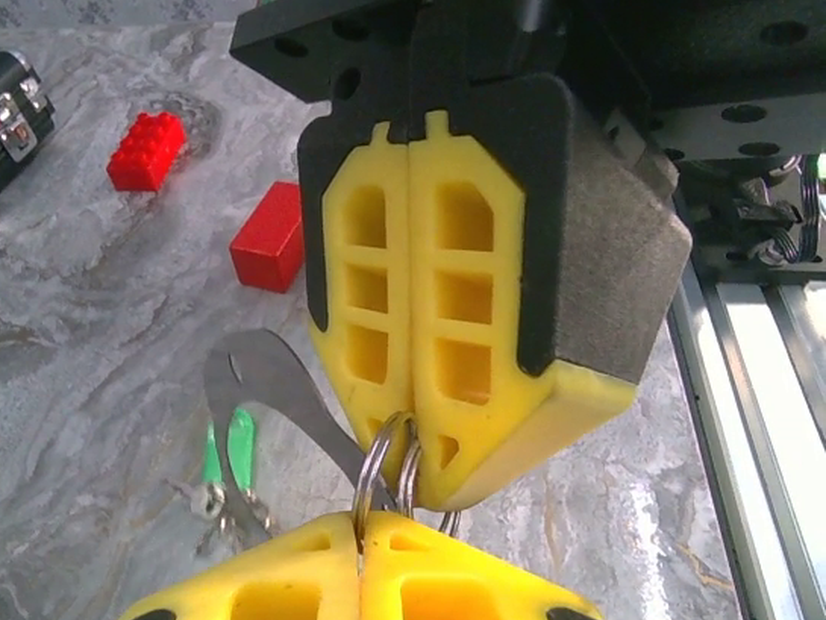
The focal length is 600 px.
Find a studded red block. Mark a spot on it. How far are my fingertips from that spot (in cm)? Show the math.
Where the fingertips would meet: at (356, 549), depth ≈ 9.3 cm
Studded red block: at (147, 150), depth ≈ 40.2 cm
Forward = object depth - fingertip depth = 40.2 - 9.3 = 30.9 cm
Right of the fingertips ≈ -13.8 cm
Down from the fingertips ≈ -15.3 cm
Straight-line distance = √(forward² + right² + down²) = √(30.9² + (-13.8)² + (-15.3)²) = 37.1 cm
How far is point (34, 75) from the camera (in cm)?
42.3
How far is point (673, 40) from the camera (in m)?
0.088
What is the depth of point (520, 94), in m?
0.076
